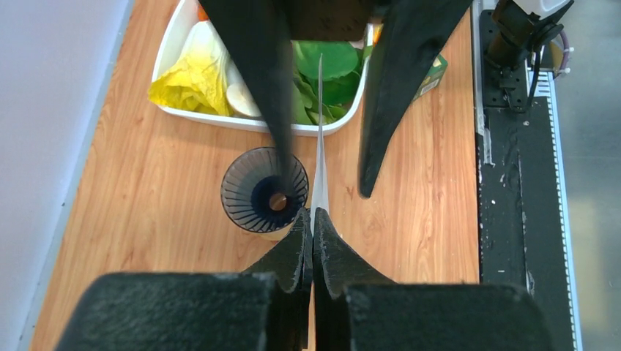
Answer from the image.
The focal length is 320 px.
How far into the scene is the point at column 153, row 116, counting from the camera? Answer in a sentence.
The camera sees the point at column 153, row 116 at a depth of 60.8 cm.
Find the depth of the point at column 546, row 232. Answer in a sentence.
The camera is separated from the point at column 546, row 232 by 47.8 cm.
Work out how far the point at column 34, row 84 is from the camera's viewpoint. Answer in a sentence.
The camera is separated from the point at column 34, row 84 by 52.1 cm.
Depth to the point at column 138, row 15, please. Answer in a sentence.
The point at column 138, row 15 has a depth from the camera of 68.2 cm.
